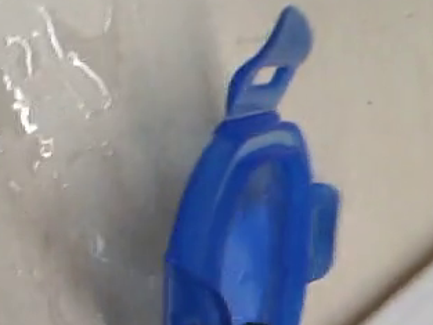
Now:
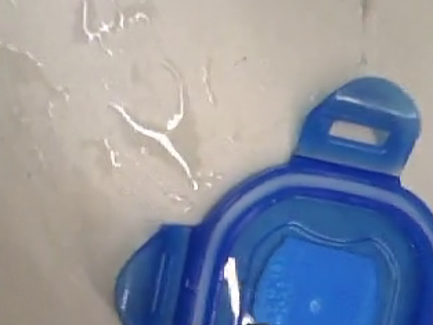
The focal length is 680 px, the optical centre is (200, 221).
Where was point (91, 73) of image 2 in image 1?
out of view
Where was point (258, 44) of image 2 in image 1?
out of view
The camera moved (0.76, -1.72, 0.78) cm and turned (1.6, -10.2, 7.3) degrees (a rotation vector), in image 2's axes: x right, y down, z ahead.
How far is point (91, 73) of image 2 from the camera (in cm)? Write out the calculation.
In image 1: out of view, so can't triangulate
Depth by eye: about 18.0 cm
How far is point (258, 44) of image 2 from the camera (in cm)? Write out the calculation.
In image 1: out of view, so can't triangulate
Depth by eye: about 19.0 cm
